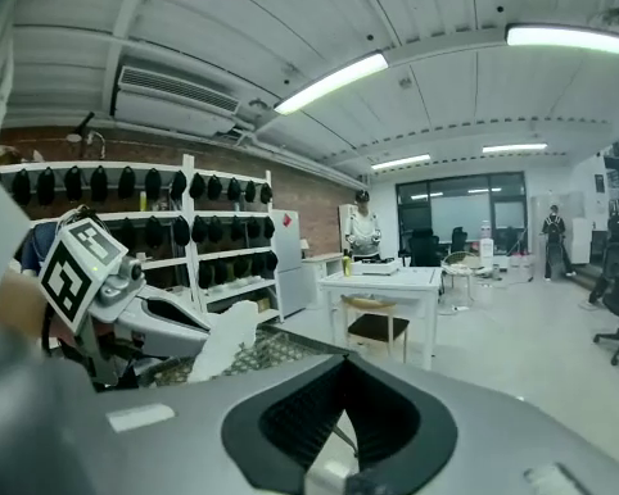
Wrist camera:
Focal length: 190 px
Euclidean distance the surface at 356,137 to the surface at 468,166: 113 inches
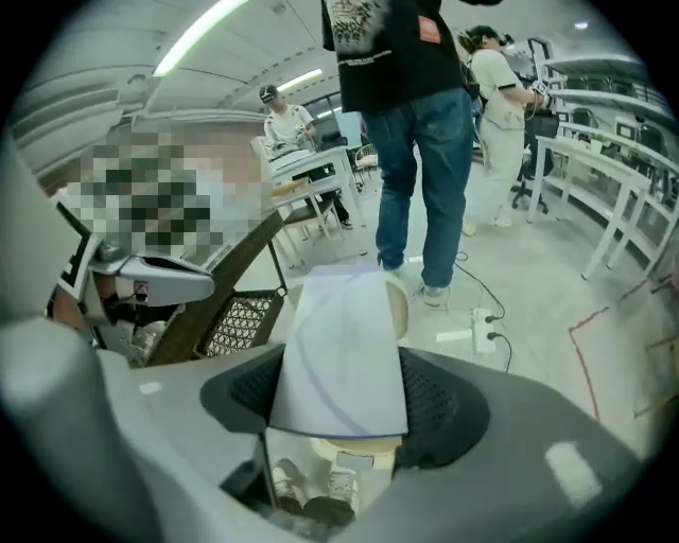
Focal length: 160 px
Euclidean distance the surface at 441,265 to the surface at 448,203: 11 inches
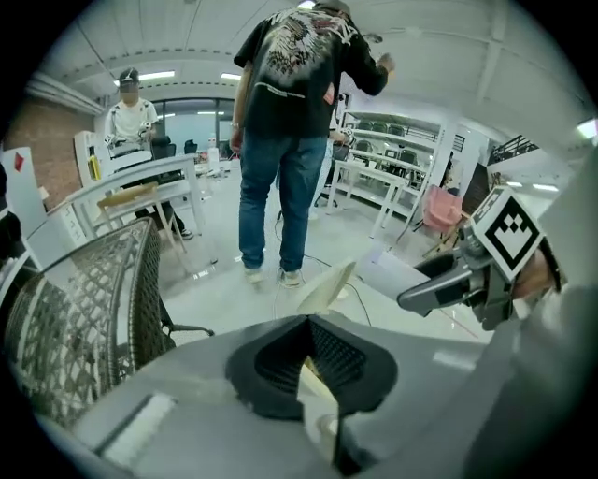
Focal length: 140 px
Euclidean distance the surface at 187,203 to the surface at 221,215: 38 inches
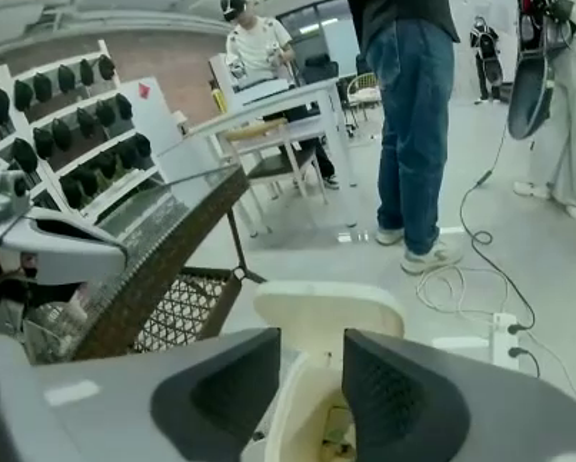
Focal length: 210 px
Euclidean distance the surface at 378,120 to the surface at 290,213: 100 inches
